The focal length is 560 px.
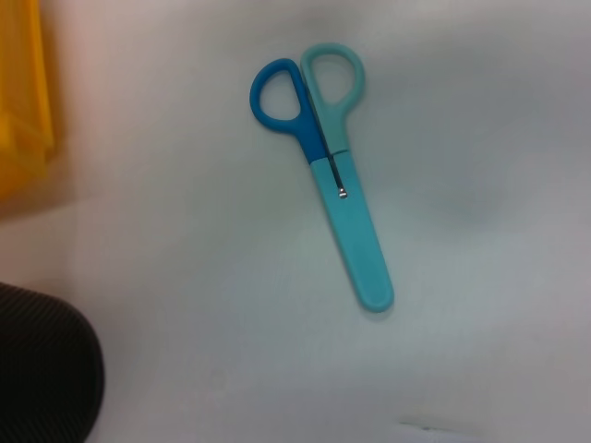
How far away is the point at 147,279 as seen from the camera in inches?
9.86

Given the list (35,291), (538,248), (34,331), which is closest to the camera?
(34,331)

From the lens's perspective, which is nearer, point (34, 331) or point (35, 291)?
point (34, 331)

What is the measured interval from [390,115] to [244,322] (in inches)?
4.43

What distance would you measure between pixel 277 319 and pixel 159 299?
54 millimetres

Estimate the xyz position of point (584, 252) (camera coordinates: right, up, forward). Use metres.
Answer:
(0.117, -0.011, 0.225)

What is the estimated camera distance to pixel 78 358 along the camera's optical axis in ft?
0.740

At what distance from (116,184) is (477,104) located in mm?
168

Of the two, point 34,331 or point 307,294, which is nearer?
point 34,331

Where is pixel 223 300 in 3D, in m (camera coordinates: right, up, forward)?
(-0.028, -0.033, 0.242)

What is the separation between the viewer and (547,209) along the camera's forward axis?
0.760 ft

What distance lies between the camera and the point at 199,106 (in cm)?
27.1

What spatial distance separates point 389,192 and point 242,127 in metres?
0.075

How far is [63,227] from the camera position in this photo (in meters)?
0.264

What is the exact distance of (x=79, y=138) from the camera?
27.6 cm

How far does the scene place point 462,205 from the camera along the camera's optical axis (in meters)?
0.238

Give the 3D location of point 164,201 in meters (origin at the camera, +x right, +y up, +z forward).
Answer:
(-0.057, 0.010, 0.260)

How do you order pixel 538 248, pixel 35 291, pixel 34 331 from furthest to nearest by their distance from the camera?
pixel 35 291, pixel 538 248, pixel 34 331

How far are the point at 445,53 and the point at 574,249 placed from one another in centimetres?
10.3

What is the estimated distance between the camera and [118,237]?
0.848 ft

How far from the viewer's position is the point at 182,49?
11.09 inches

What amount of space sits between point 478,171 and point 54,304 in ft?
0.612

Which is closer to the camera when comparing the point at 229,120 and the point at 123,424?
the point at 123,424
